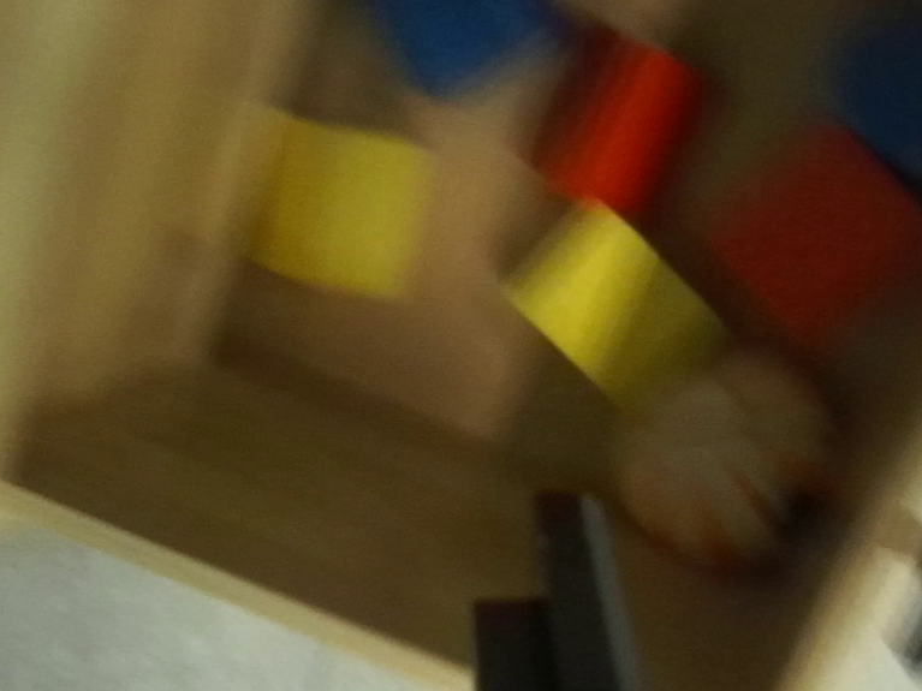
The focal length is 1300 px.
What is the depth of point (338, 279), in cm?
35.8
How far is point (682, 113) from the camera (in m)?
0.334
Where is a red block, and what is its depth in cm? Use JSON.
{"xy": [825, 236], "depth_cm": 31.4}
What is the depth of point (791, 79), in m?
0.329
